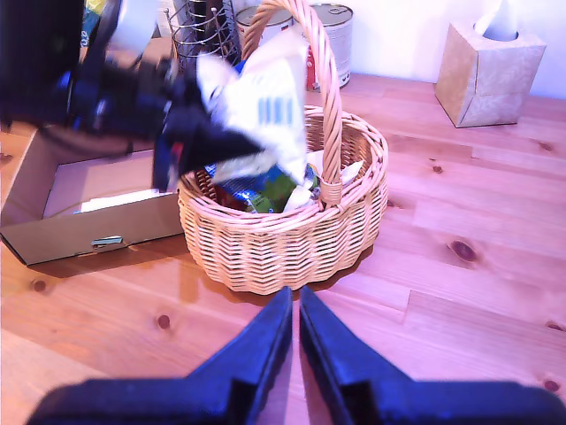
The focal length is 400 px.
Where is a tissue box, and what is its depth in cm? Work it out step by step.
Location: (486, 77)
Edge pixels: (440, 68), (529, 88)
Size in the image = √((529 − 440)² + (88 − 68)²) = 91 px
Actual size ≈ 13.5 cm
Distance = focal length × actual size ÷ size in the image = 400 × 13.5 ÷ 91 = 59.3 cm
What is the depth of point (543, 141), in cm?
59.3
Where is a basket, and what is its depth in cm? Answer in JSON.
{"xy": [254, 252], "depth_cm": 35.0}
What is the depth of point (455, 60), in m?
0.608
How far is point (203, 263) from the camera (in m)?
0.386
